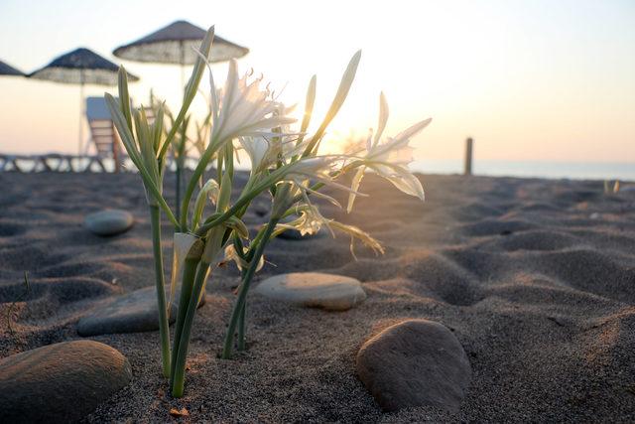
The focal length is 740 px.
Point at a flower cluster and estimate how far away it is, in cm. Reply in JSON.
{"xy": [268, 172], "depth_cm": 68.2}
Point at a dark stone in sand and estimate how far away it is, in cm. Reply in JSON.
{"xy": [128, 314], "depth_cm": 91.8}
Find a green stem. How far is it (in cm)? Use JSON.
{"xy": [160, 285], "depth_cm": 72.0}
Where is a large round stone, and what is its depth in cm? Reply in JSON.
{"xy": [415, 366], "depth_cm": 78.1}
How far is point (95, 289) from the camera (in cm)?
115.3
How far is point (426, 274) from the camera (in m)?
1.223
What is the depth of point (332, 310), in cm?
102.2
